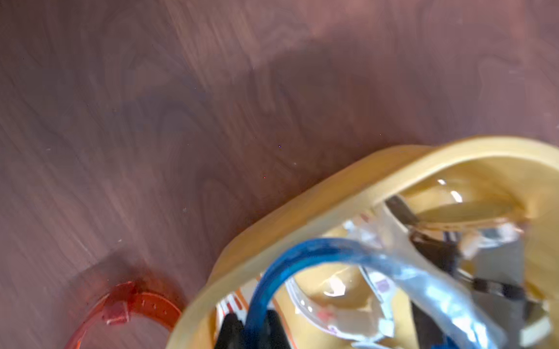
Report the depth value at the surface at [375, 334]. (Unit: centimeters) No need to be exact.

17

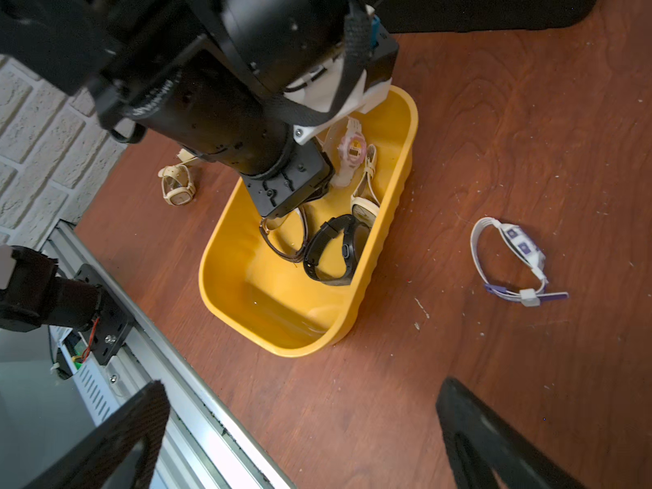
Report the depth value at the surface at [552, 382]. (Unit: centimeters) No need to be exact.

20

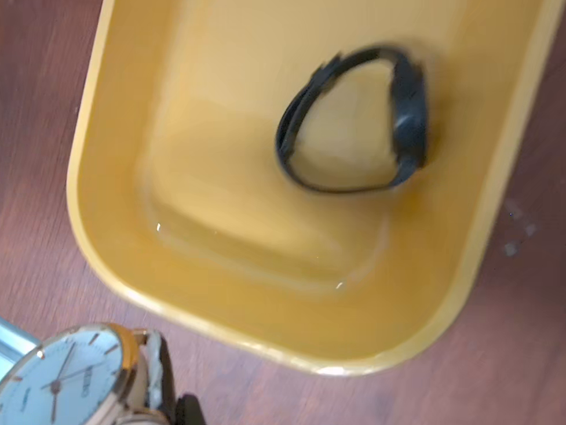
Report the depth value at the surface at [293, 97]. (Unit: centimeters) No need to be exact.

22

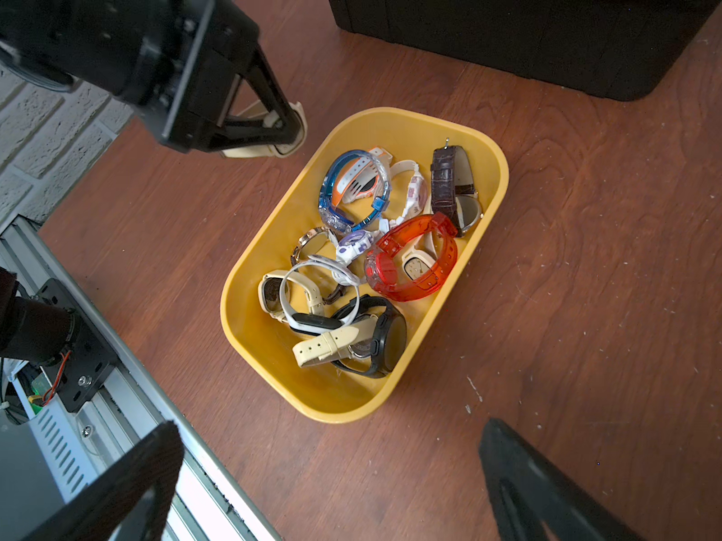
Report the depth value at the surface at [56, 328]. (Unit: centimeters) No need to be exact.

32

